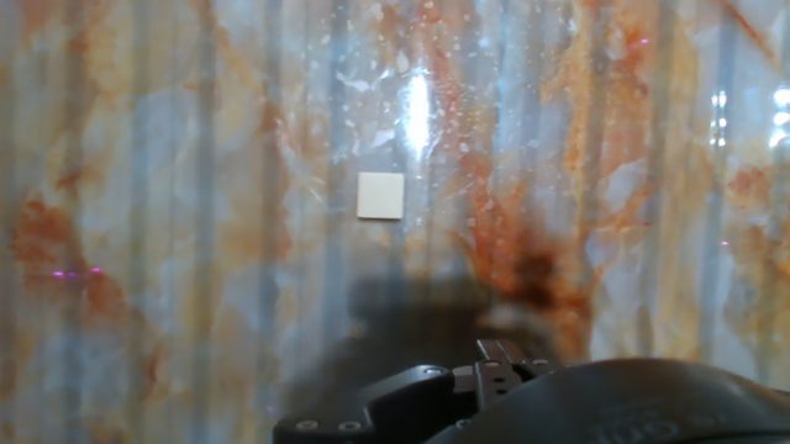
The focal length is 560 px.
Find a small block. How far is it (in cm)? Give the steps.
Location: (379, 190)
Edges: (380, 219), (381, 173)
Span in pixels = √((381 - 380)² + (219 - 173)²) = 46 px
True span ≈ 3.0 cm
Depth = focal length × true span / span in pixels = 560 × 3.0 / 46 = 36.5 cm
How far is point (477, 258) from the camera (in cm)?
40.0
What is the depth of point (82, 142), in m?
0.388
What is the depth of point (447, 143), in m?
0.394
